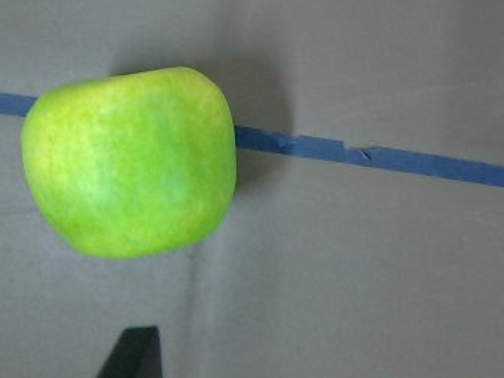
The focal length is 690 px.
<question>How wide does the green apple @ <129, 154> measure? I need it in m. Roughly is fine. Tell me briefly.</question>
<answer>Best guess: 0.08 m.</answer>
